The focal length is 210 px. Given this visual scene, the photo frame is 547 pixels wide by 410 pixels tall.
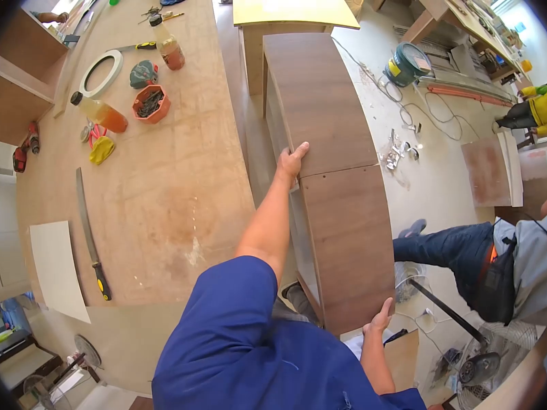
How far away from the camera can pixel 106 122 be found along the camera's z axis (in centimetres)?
36.8

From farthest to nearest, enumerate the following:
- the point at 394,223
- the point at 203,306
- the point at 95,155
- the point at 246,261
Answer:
the point at 394,223
the point at 95,155
the point at 246,261
the point at 203,306

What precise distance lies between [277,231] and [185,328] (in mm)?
236

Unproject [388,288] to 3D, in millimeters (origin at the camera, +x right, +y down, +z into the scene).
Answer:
(353, 258, 541)

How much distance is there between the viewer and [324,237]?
540mm

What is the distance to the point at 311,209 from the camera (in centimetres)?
54.0

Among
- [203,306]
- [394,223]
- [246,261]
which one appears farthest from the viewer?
[394,223]

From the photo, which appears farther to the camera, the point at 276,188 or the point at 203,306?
the point at 276,188

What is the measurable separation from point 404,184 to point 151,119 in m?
1.485

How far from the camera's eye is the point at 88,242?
17.04 inches

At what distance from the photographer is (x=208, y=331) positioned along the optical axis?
17.9cm

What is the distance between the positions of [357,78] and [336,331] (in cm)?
162.6

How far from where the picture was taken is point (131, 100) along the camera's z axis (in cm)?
45.7

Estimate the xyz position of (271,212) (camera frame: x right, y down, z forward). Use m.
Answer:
(-0.003, 0.014, 0.397)

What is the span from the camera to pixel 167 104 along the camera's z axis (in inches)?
17.50

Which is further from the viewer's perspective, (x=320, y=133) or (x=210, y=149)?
(x=320, y=133)

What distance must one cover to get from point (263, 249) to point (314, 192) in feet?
0.832

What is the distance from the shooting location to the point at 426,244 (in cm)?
73.6

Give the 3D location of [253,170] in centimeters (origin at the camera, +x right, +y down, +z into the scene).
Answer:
(-12.4, -21.3, 129.9)

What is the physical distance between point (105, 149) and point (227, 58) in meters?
1.205

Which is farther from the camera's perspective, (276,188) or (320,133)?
(320,133)

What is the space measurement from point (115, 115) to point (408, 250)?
119.3cm

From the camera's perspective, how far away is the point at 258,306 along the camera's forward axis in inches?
9.30
